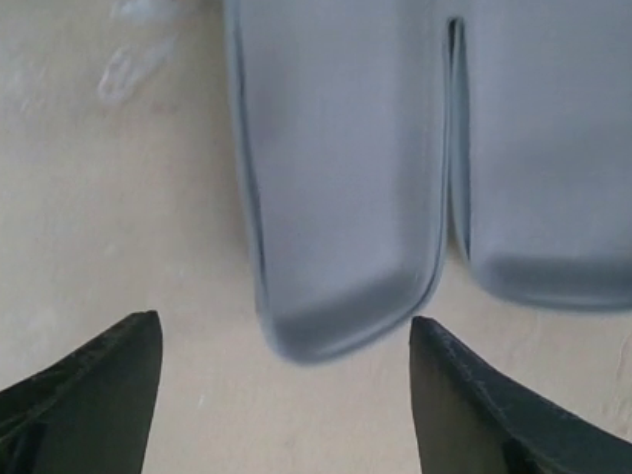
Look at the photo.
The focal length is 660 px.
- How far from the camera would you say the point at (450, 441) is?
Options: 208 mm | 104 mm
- 104 mm
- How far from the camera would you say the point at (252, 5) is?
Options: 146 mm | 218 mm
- 218 mm
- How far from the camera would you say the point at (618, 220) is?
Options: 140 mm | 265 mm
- 265 mm
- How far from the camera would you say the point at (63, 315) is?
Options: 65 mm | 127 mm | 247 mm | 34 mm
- 247 mm
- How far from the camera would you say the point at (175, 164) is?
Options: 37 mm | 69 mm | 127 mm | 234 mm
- 234 mm
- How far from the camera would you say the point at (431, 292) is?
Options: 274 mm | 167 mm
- 274 mm
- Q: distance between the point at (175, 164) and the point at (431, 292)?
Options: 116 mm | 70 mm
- 116 mm
